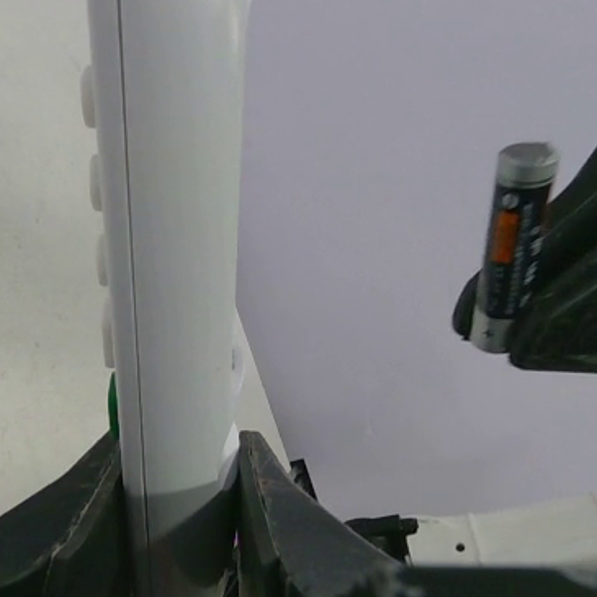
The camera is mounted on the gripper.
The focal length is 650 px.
grip width for the battery near [527, 164]:
10 millimetres.
the battery near [527, 164] span:
42 millimetres.
distant one of the white remote control near [167, 28], the battery near [527, 164]:
The battery.
